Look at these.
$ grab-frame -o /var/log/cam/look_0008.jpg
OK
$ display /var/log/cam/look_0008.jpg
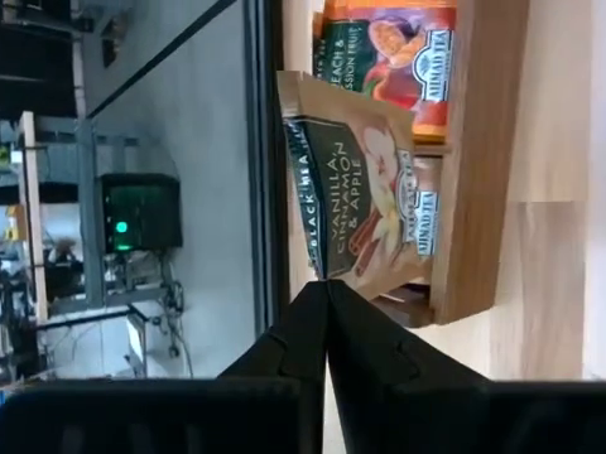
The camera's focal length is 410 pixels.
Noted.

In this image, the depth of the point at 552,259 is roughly 0.20 m.
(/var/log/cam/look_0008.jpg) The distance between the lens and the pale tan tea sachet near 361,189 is 0.12 m.
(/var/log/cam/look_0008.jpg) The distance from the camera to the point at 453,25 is 0.18 m.
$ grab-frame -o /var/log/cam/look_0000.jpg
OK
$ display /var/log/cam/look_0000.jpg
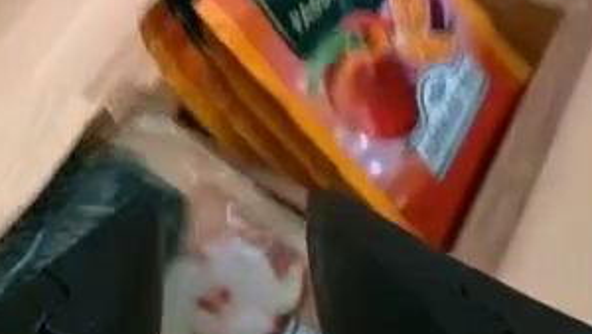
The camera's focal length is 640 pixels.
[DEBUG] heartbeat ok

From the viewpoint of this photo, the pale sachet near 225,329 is 0.12 m away.
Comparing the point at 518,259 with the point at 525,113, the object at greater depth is the point at 518,259.
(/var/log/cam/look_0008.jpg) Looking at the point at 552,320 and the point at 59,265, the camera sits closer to the point at 552,320.
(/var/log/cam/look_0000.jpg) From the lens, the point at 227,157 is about 0.13 m away.
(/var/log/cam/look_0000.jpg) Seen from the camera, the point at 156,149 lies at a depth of 0.12 m.
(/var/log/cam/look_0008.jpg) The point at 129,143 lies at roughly 3.24 m from the camera.
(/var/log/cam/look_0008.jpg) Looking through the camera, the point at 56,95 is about 3.48 m away.
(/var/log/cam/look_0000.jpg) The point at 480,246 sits 0.13 m from the camera.
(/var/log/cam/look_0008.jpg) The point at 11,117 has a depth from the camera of 2.47 m.
